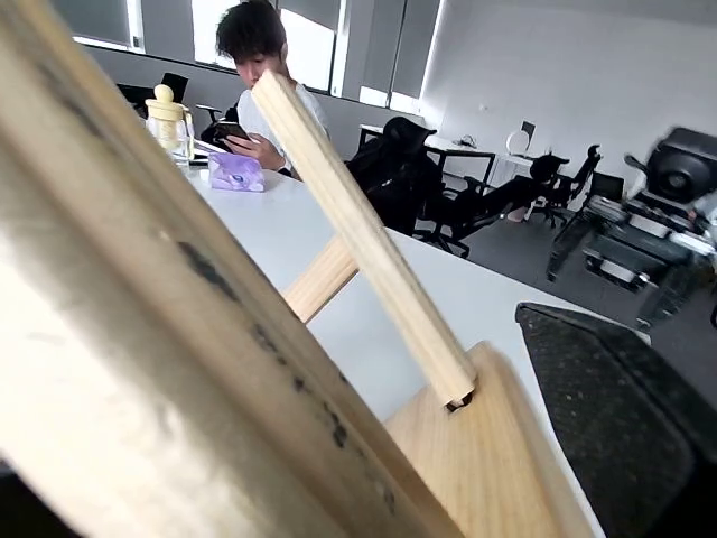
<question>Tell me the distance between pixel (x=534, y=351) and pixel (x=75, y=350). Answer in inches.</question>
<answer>3.7 in</answer>
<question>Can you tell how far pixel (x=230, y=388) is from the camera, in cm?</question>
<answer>5.1 cm</answer>
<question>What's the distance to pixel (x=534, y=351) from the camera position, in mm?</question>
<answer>90 mm</answer>
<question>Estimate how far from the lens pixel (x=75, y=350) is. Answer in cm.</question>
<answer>4.2 cm</answer>
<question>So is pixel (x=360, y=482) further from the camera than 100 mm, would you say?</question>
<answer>no</answer>
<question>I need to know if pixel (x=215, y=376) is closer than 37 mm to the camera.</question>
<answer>no</answer>
